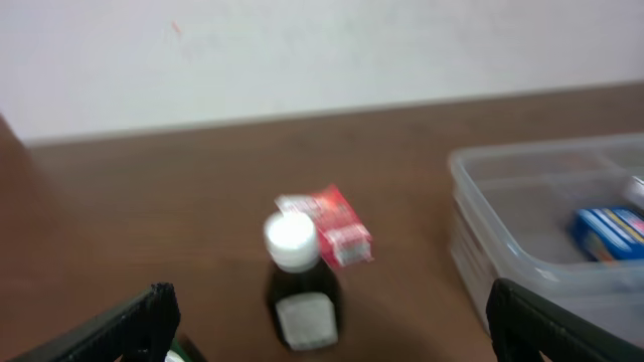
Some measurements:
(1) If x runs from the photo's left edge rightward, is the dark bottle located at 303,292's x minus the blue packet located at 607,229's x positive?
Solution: no
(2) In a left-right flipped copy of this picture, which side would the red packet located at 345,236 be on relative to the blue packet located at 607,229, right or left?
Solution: right
